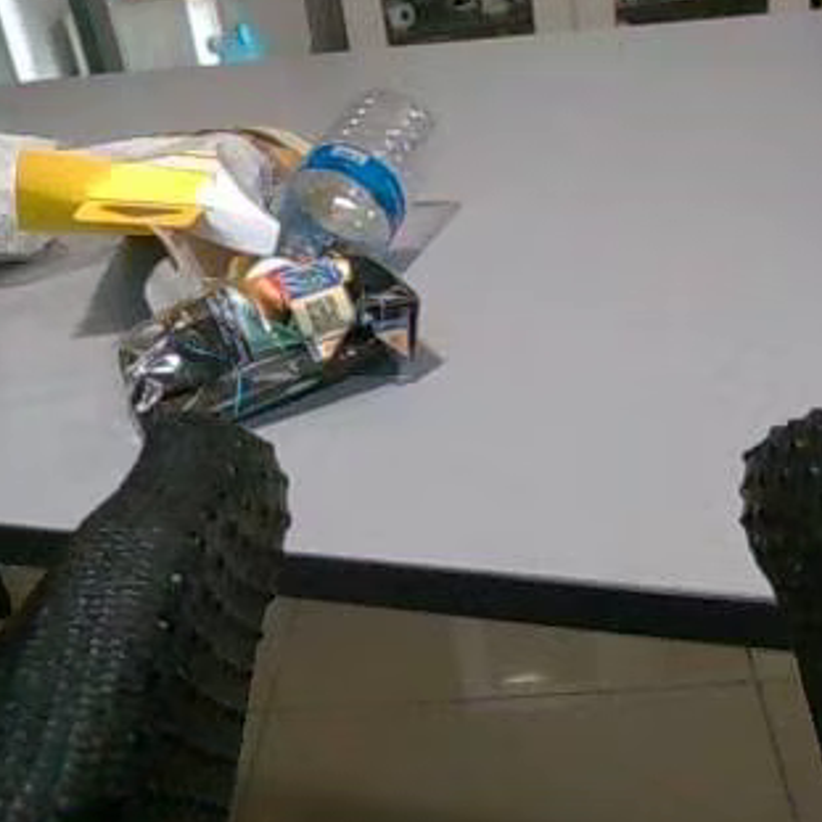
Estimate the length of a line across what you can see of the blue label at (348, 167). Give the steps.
True span ≈ 4.2 cm
Endpoints: (315, 145), (402, 204)
Span in pixels = √((402 - 315)² + (204 - 145)²) = 105 px
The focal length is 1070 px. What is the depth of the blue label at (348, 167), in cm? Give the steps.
Depth = focal length · true span / span in pixels = 1070 · 4.2 / 105 = 42.8 cm
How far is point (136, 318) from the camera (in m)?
0.424
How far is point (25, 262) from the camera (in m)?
0.508
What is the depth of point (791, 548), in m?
0.097
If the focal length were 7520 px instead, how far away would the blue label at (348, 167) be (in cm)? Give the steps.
Depth = focal length · true span / span in pixels = 7520 · 4.2 / 105 = 300.8 cm
